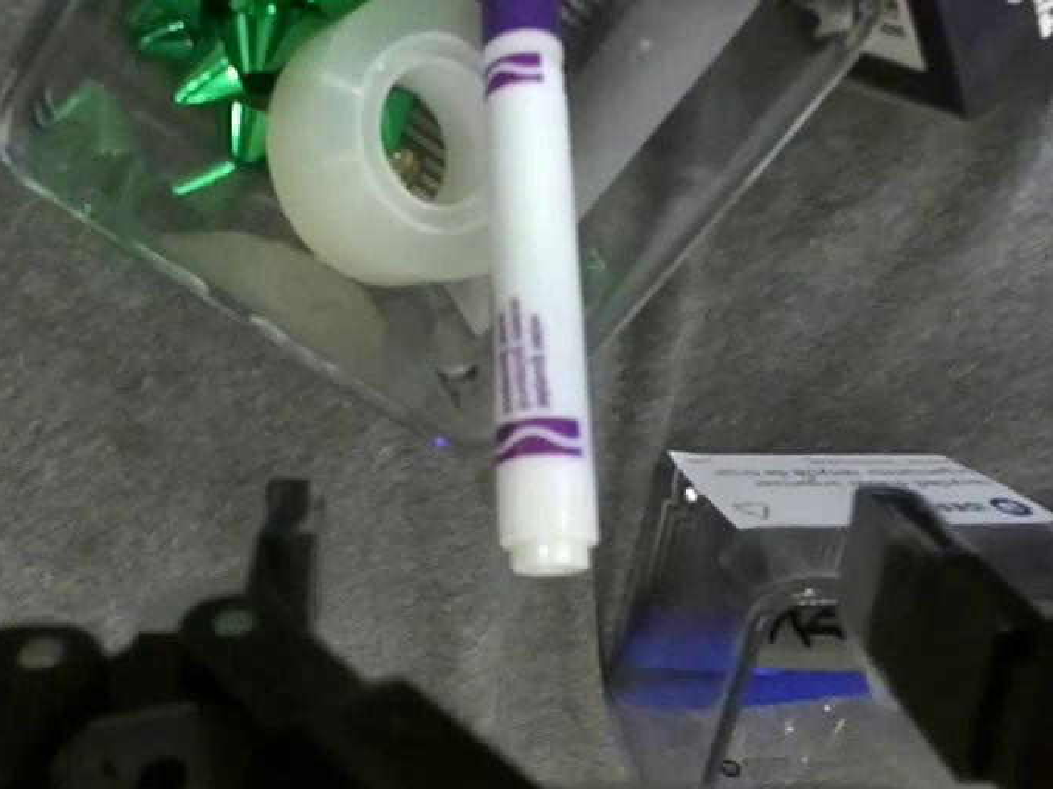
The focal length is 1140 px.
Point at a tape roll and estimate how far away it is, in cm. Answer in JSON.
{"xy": [327, 169], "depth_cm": 20.8}
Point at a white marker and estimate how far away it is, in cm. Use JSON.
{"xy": [535, 268], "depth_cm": 18.5}
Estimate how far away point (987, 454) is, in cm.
31.3
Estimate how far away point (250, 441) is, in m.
0.279
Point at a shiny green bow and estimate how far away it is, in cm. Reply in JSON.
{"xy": [250, 0], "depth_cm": 20.9}
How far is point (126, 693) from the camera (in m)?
0.114
